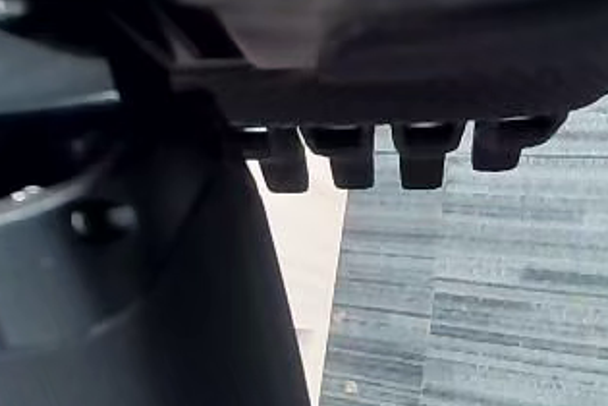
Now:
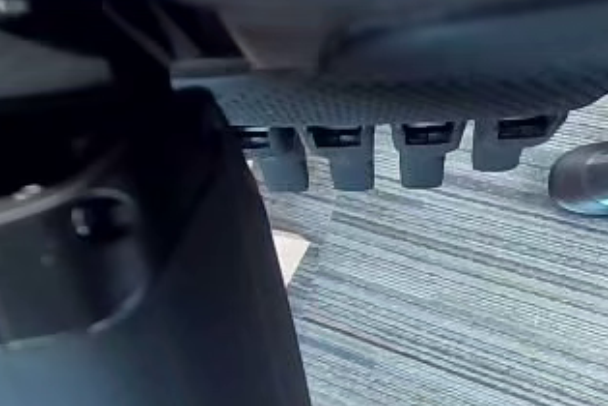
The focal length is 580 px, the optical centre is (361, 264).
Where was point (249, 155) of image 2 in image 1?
on the gripper
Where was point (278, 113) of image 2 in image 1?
on the gripper
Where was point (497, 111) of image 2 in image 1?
on the gripper
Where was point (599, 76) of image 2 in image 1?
on the gripper
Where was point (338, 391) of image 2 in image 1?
out of view
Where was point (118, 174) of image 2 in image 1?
on the gripper
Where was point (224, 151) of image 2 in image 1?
on the gripper
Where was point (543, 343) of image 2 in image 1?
out of view
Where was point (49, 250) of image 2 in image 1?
on the gripper
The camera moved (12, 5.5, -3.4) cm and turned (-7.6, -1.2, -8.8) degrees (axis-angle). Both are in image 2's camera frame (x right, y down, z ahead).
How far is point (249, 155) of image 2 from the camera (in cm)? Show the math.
In image 1: it moves with the camera, so can't triangulate
Depth: about 10.4 cm
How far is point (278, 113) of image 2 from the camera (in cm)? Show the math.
In image 1: it moves with the camera, so can't triangulate
Depth: about 7.8 cm
